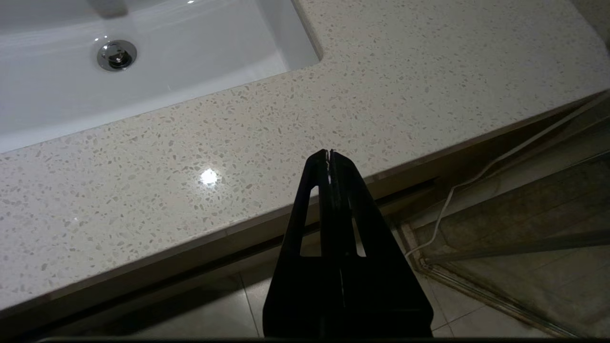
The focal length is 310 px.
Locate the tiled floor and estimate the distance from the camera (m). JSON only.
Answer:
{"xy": [476, 305], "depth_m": 1.109}

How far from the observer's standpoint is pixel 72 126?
43.4 centimetres

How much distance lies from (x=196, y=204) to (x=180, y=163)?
0.040 metres

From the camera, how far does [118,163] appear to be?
265mm

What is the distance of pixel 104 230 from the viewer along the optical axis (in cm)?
24.6

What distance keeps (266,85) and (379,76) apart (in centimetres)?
11.5

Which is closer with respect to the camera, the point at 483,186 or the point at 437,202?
the point at 483,186

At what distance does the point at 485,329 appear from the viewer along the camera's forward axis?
3.546 ft

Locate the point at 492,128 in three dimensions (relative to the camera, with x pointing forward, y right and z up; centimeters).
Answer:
(30.0, 18.4, 4.2)

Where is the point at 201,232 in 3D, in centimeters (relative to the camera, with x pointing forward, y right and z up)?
(25.1, -8.5, -5.0)

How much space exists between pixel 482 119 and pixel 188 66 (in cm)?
41.7

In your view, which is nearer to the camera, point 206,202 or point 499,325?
point 206,202

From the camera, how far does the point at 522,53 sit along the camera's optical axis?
334mm

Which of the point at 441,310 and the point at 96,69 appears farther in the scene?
the point at 441,310

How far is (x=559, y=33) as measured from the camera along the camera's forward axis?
34.8 centimetres

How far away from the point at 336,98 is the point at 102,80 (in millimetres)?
385

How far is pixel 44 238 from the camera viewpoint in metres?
0.241

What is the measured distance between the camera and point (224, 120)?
0.285 m
